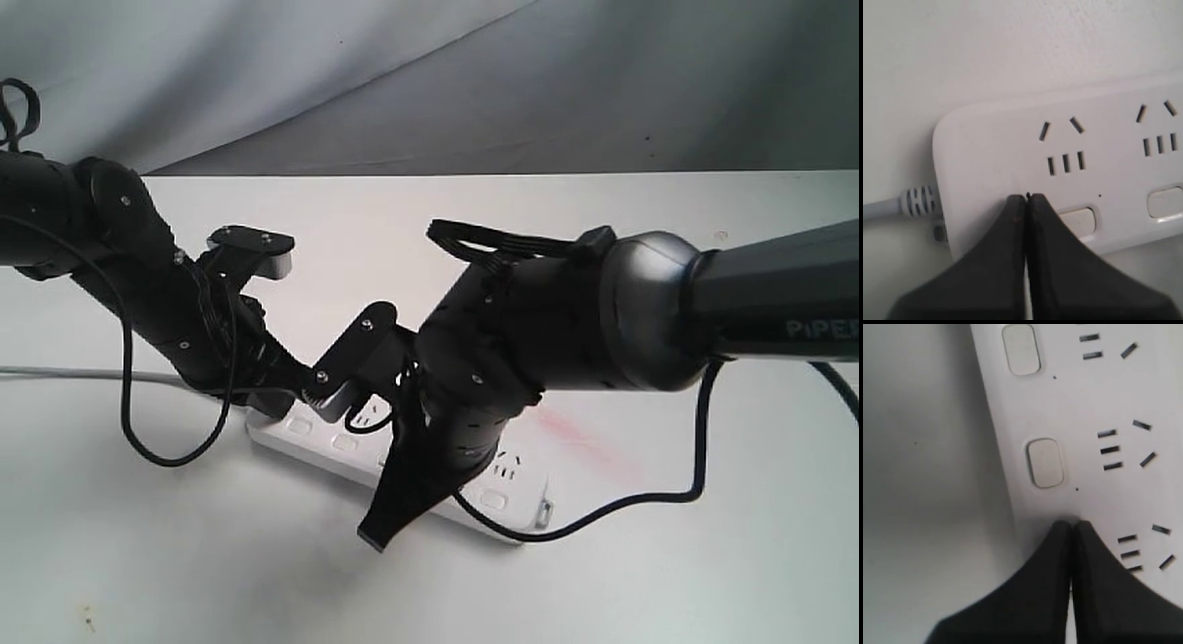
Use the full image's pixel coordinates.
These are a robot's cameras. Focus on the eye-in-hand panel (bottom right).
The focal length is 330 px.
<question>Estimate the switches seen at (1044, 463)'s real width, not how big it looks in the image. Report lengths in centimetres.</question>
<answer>About 1.2 centimetres.</answer>
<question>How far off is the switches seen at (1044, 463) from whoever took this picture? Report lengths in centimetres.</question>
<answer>Estimated at 11.5 centimetres.</answer>
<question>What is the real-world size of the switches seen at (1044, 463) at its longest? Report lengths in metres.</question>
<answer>About 0.017 metres.</answer>
